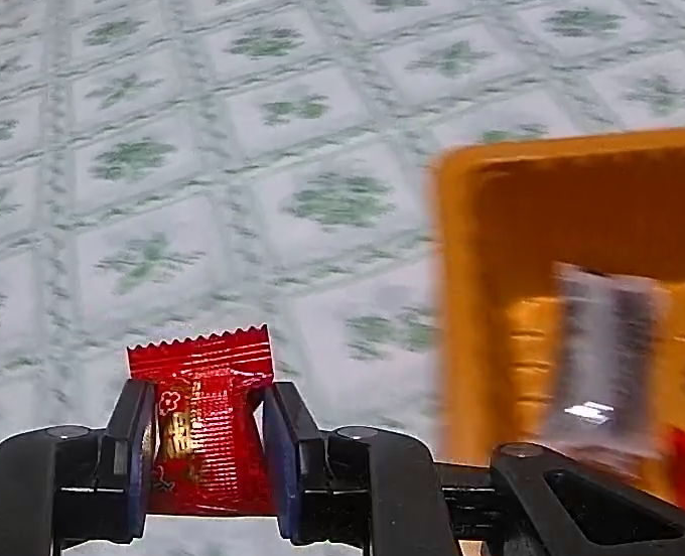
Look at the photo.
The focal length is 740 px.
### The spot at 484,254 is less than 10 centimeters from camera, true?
no

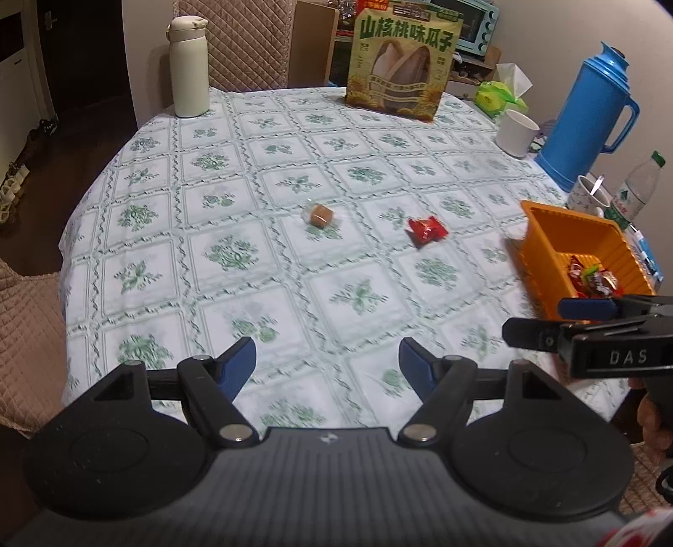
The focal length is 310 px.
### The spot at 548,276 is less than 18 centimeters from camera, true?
no

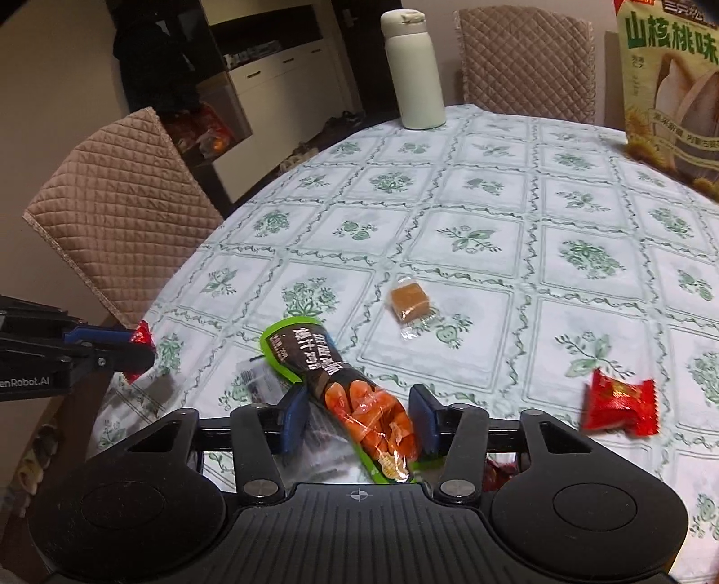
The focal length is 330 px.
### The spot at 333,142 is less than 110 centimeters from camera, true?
no

